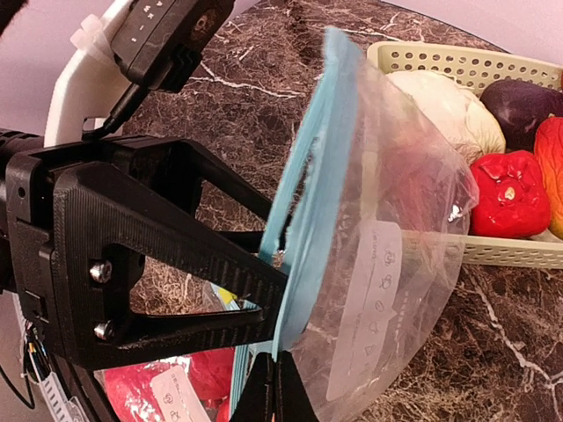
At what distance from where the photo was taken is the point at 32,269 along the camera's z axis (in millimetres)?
75

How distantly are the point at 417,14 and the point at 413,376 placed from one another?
0.521 metres

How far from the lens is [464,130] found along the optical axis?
210 mm

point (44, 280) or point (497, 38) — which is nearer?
point (44, 280)

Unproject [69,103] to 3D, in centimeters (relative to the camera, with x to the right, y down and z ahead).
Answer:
(-7.7, -4.1, 9.1)

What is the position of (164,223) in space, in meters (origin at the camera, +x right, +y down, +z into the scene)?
(-0.028, 0.003, 0.075)

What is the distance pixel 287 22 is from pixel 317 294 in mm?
515

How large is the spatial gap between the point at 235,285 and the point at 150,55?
0.082 m

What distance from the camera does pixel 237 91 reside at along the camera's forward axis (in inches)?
16.05

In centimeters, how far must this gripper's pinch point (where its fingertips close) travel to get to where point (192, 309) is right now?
21.6

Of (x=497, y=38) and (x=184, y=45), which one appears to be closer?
(x=184, y=45)

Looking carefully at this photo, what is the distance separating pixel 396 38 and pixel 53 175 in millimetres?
466

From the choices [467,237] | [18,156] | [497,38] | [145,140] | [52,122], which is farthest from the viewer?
[497,38]

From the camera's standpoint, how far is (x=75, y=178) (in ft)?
0.211

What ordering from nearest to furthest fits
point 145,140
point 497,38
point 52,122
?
point 52,122 → point 145,140 → point 497,38

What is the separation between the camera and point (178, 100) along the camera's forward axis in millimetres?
439

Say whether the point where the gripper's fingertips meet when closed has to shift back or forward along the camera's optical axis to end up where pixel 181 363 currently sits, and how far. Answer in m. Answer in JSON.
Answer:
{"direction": "forward", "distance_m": 0.100}

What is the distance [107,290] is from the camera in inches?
3.05

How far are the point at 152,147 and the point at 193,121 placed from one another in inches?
12.09

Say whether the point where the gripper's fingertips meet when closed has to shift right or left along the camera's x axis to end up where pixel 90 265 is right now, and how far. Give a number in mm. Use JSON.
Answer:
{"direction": "left", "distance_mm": 51}

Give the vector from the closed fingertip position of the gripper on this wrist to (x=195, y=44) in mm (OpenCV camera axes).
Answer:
(-31, -119, 12)

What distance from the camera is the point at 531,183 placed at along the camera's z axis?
0.161 m

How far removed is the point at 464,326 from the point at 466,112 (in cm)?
18.4

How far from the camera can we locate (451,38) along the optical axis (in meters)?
0.352

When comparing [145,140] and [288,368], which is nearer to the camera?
[288,368]

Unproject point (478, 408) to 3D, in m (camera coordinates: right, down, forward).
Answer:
(0.176, 0.168, 0.178)

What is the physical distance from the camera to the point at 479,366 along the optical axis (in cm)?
19.4
